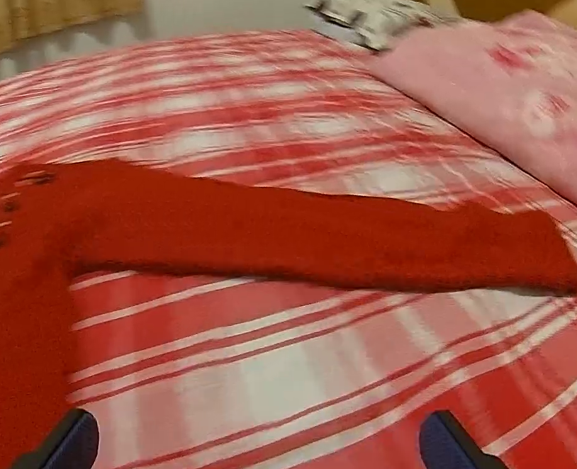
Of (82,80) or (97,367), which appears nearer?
(97,367)

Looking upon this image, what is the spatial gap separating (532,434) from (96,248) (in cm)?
30.4

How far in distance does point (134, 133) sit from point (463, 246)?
40.2 centimetres

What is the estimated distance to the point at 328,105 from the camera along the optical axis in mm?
539

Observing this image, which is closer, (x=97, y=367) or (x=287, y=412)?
(x=287, y=412)

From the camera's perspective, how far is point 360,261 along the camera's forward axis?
0.823ft

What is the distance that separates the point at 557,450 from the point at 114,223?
1.103 feet

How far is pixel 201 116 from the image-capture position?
1.646 ft

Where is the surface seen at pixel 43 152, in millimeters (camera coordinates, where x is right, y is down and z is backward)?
(-324, -126, -439)

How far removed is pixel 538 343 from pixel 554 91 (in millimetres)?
410

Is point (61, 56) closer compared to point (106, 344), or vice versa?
point (106, 344)

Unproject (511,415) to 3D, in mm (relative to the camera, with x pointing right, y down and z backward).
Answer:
(113, 83, -152)

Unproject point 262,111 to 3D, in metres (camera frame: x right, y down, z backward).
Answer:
(-0.033, -0.170, -0.514)

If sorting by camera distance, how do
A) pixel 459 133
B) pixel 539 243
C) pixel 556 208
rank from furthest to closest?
1. pixel 459 133
2. pixel 556 208
3. pixel 539 243

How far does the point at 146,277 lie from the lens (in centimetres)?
24.8

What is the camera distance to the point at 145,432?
0.156m

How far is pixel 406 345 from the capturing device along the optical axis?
194 millimetres

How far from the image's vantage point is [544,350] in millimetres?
183

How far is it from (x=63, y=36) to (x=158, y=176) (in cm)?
202.0

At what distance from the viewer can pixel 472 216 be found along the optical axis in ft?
0.979

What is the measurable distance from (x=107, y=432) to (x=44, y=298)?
0.114 metres

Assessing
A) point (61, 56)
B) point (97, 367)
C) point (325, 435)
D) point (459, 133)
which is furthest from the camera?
point (61, 56)

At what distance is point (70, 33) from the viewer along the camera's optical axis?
1682 mm
